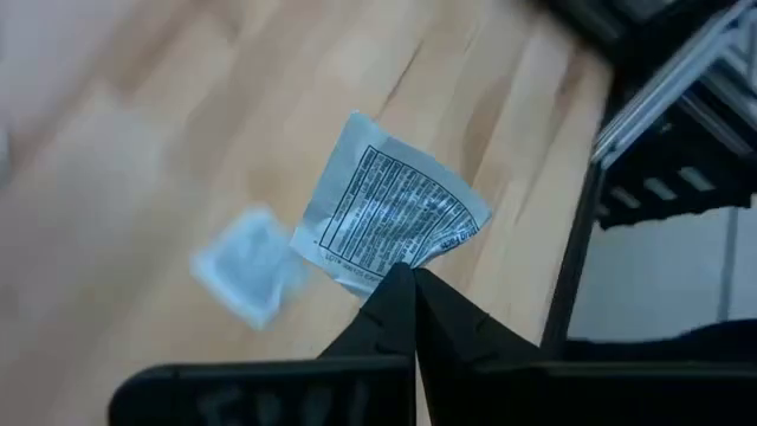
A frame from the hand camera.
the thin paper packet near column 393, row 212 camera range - 10.3 centimeters
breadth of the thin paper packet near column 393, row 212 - 3.8 centimeters
